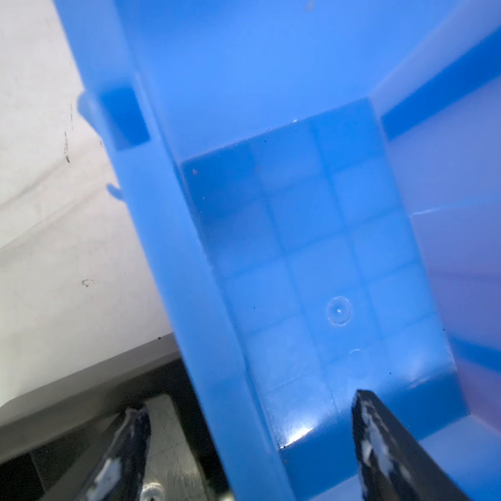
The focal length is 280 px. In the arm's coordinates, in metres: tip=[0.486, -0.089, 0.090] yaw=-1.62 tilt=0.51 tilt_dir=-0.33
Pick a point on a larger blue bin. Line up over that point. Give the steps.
Larger blue bin: at (366, 159)
Spot straight below the gripper: (216, 347)
Error right in the picture: about 0.092 m
Error up in the picture: about 0.105 m
Picture right, in the arm's axes = (cos(yaw), sin(yaw)) = (cos(-1.62), sin(-1.62)) = (-0.049, -0.999)
Picture up, in the arm's axes = (-sin(yaw), cos(yaw)) = (0.999, -0.049)
Move = error right * picture right + error up * picture up = 0.092 * (-0.049, -0.999) + 0.105 * (0.999, -0.049) = (0.100, -0.097) m
Goal = tip + move = (0.486, -0.089) + (0.100, -0.097) = (0.586, -0.186) m
Length of the move = sqrt(0.100^2 + (-0.097)^2) = 0.139 m
Lined up already (within 0.02 m)? 0.139 >= 0.02, so no
